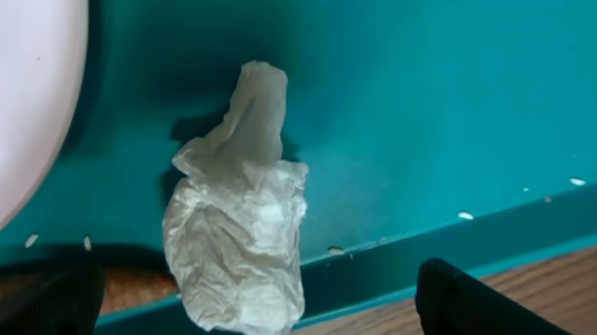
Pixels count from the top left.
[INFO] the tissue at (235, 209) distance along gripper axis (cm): 2.2
